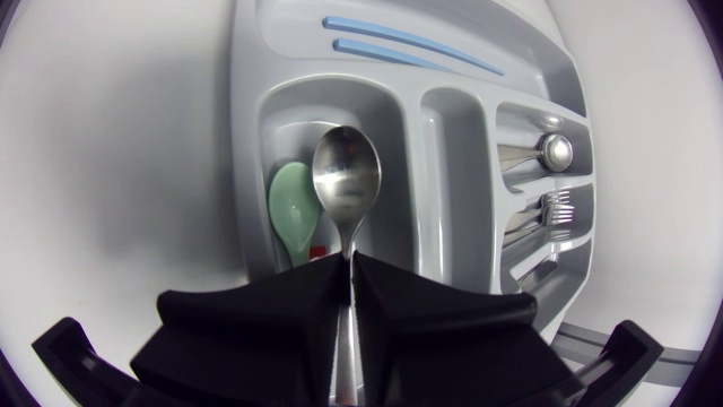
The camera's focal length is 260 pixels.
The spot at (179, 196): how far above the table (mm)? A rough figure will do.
0 mm
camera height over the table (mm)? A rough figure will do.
123 mm
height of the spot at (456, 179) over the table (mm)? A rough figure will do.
20 mm
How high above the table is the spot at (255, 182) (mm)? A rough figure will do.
31 mm
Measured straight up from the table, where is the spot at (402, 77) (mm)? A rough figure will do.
39 mm
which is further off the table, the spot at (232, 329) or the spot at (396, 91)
the spot at (232, 329)
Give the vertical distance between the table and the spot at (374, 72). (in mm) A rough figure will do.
38 mm
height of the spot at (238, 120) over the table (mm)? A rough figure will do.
31 mm
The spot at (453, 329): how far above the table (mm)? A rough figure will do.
96 mm
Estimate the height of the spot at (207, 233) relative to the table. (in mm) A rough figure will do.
0 mm
